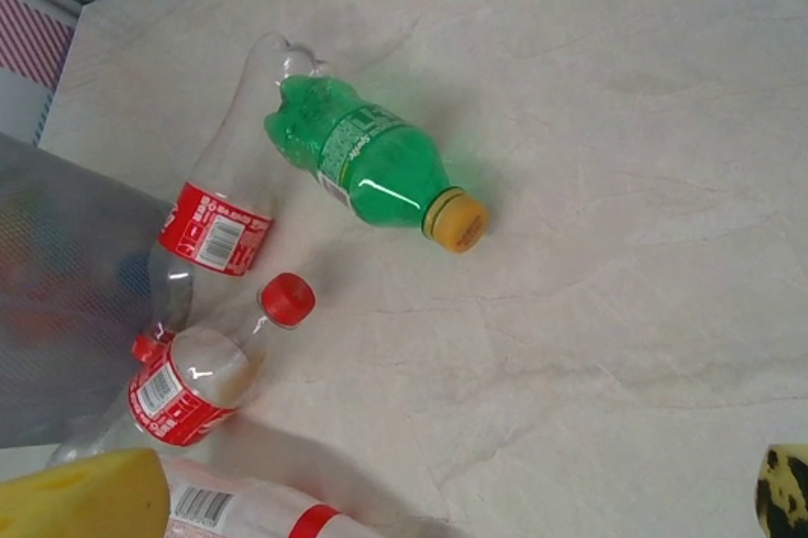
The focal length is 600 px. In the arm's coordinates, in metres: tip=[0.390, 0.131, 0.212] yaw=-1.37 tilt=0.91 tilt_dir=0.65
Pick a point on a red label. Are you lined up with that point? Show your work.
Red label: at (209, 232)
Where the gripper would land, going straight down: (684, 466)
Offset right in the image ~ -0.268 m
Offset up in the image ~ 0.145 m
Image right, in the arm's axes = (cos(yaw), sin(yaw)) = (cos(-1.37), sin(-1.37)) = (0.199, -0.980)
Image up, in the arm's axes = (-sin(yaw), cos(yaw)) = (0.980, 0.199)
Move = offset right * image right + offset up * image up = -0.268 * (0.199, -0.980) + 0.145 * (0.980, 0.199) = (0.089, 0.291) m
Target = tip + move = (0.390, 0.131) + (0.089, 0.291) = (0.479, 0.422) m
Distance to move = sqrt(0.089**2 + 0.291**2) = 0.304 m
Lined up (within 0.02 m)? 0.304 >= 0.02, so no
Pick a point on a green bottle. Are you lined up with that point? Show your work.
Green bottle: at (369, 156)
Where the gripper would land, going straight down: (684, 466)
Offset right in the image ~ -0.131 m
Offset up in the image ~ 0.157 m
Image right, in the arm's axes = (cos(yaw), sin(yaw)) = (cos(-1.37), sin(-1.37)) = (0.199, -0.980)
Image up, in the arm's axes = (-sin(yaw), cos(yaw)) = (0.980, 0.199)
Move = offset right * image right + offset up * image up = -0.131 * (0.199, -0.980) + 0.157 * (0.980, 0.199) = (0.128, 0.160) m
Target = tip + move = (0.390, 0.131) + (0.128, 0.160) = (0.518, 0.291) m
Distance to move = sqrt(0.128**2 + 0.160**2) = 0.205 m
Lined up (within 0.02 m)? 0.205 >= 0.02, so no
